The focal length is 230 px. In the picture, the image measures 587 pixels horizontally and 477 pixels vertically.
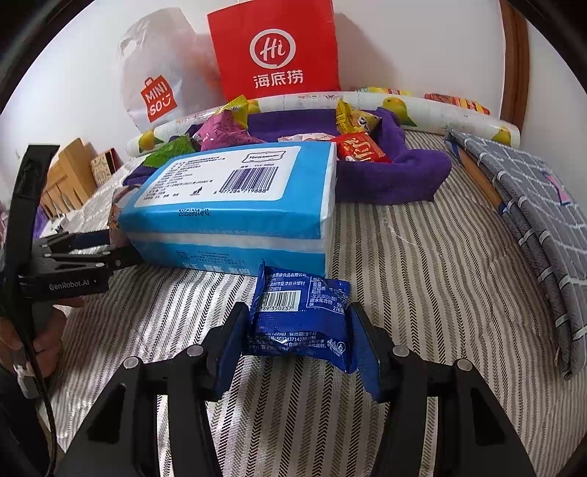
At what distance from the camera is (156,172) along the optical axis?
159 mm

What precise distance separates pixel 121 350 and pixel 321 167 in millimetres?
186

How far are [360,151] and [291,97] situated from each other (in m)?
0.199

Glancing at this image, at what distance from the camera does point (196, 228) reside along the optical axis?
0.121 metres

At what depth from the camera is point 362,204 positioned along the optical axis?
7.49 inches

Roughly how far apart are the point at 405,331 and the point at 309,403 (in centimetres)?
6.6

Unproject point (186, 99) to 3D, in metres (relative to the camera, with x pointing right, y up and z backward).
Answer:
(-0.227, 0.305, -0.342)

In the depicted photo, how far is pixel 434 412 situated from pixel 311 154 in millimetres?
167

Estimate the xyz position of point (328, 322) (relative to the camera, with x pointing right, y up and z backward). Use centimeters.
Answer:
(1.4, -3.3, -9.8)

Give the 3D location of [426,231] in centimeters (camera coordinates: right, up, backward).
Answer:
(10.5, 1.5, -16.3)

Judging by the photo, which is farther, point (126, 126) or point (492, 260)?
point (126, 126)

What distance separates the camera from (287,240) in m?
0.115

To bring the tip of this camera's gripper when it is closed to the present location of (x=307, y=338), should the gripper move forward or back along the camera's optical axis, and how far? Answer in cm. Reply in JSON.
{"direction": "back", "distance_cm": 3.4}

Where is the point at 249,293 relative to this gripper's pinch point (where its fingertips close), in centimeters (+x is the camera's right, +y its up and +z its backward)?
(-3.2, 0.9, -1.0)

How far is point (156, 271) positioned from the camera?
15.9 cm

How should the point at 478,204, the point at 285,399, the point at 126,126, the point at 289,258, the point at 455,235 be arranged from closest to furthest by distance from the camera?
the point at 285,399 → the point at 289,258 → the point at 455,235 → the point at 478,204 → the point at 126,126

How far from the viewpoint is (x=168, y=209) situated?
0.118 metres

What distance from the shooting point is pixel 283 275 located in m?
0.125

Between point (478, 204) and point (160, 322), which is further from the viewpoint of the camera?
point (478, 204)

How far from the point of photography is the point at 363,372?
0.078m

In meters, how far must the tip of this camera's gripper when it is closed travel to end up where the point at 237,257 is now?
0.050

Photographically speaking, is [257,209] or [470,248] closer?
[257,209]

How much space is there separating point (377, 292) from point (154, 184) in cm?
17.8

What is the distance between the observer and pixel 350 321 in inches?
4.08

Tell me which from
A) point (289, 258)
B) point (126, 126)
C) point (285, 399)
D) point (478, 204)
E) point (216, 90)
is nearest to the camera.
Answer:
point (285, 399)

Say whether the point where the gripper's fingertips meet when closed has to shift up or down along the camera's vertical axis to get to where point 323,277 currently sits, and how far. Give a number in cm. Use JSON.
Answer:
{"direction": "up", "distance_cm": 2.0}

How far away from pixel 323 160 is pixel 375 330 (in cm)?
9.8
